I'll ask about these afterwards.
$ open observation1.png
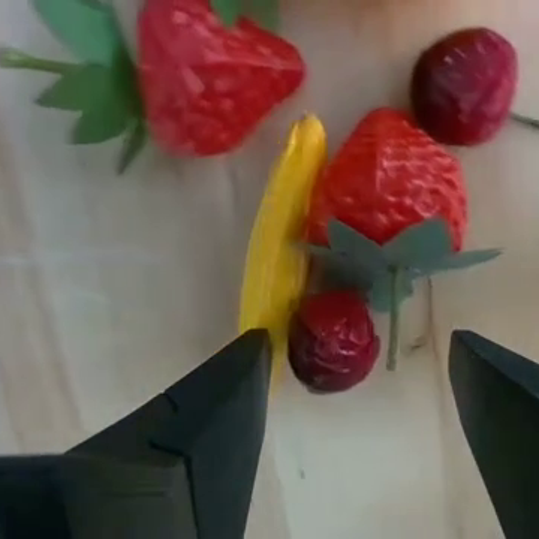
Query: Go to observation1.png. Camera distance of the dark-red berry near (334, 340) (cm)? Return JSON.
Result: {"answer_cm": 9.8}
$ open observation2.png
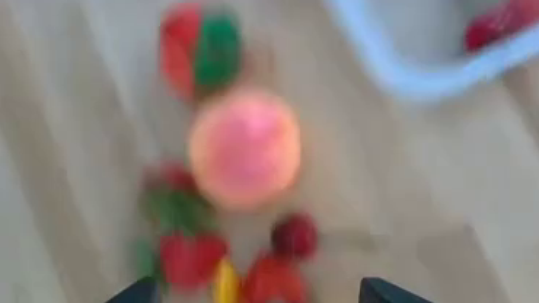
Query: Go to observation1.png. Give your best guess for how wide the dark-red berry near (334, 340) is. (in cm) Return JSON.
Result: {"answer_cm": 1.8}
